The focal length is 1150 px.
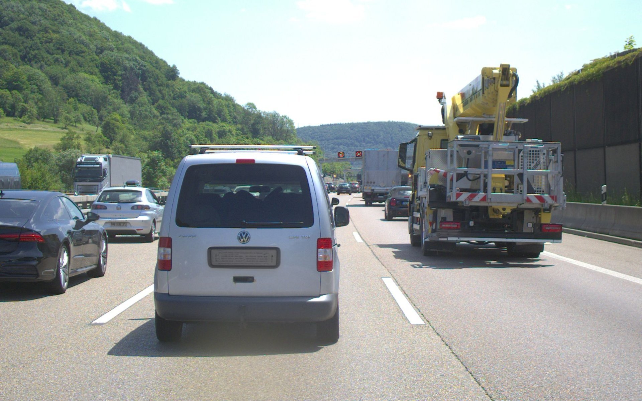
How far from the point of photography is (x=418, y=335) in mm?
11591

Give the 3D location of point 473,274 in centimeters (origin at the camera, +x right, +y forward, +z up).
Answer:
(257, 1906, -130)

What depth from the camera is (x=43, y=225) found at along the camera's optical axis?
14.6m

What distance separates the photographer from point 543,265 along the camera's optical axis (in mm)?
21101

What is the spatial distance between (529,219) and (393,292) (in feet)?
23.9

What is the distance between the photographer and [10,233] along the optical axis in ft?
47.3

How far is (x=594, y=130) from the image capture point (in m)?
44.6

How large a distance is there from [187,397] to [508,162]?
14326 mm

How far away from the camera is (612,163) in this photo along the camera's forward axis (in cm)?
4160

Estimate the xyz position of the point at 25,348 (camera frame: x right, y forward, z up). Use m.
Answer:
(-2.69, 10.50, -1.39)

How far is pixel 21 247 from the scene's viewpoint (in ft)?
47.4

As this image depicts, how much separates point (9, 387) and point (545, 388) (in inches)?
157

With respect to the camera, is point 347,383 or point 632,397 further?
point 347,383

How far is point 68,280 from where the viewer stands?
50.2 ft

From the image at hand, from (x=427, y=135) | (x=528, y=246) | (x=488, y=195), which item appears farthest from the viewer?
(x=427, y=135)

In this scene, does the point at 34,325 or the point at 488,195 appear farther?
the point at 488,195

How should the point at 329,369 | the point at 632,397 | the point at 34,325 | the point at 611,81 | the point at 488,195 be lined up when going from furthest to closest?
the point at 611,81 > the point at 488,195 > the point at 34,325 > the point at 329,369 > the point at 632,397

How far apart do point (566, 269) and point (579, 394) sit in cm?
1283

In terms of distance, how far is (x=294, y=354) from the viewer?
1014cm

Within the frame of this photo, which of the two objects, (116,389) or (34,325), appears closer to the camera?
(116,389)

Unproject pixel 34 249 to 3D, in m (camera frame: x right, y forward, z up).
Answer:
(-3.58, 14.43, -0.66)

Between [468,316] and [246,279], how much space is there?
13.4ft

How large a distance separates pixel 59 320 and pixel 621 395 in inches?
260
